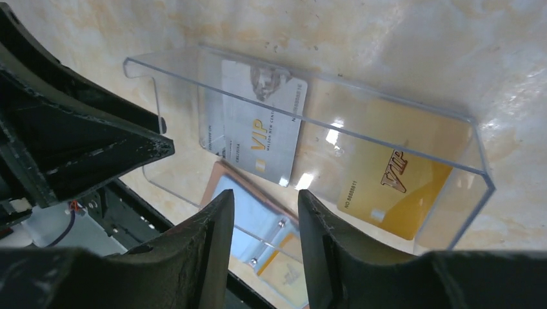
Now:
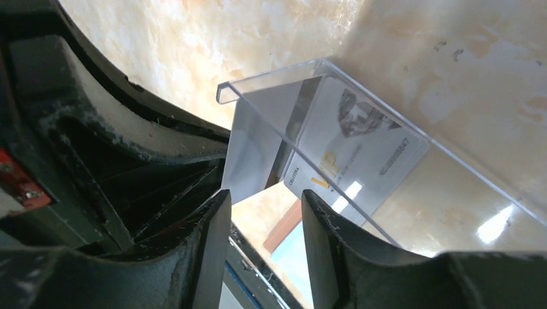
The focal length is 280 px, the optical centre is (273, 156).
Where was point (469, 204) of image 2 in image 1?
[306, 138]
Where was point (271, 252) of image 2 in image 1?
hidden
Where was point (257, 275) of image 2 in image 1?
hidden
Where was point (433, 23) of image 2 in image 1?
[260, 32]
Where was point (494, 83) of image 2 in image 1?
[295, 61]
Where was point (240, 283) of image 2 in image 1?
hidden
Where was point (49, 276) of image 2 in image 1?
on the gripper
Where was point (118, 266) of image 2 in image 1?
on the gripper
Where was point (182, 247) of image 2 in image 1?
on the gripper
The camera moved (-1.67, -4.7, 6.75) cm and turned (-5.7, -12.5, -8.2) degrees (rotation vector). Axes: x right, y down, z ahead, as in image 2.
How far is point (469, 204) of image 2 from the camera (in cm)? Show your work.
Match in image 1: (306, 138)
Lens distortion: small
Corrected for the turn = (306, 138) rotated by (5.7, 12.5, 8.2) degrees = (376, 118)
Shift in x = 376 - 469 = -93 px
Pixels from centre = 376 - 273 = 103 px
Depth = (focal length * move right - pixels from centre * move ahead) / shift = (280 * (-1.67) - 103 * 6.75) / (-93) = (-467.6 - 695.25) / (-93) = -1162.85 / (-93) = 12.5 cm
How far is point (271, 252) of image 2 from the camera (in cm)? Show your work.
Match in image 1: hidden, so can't triangulate
Depth ≈ 28.2 cm
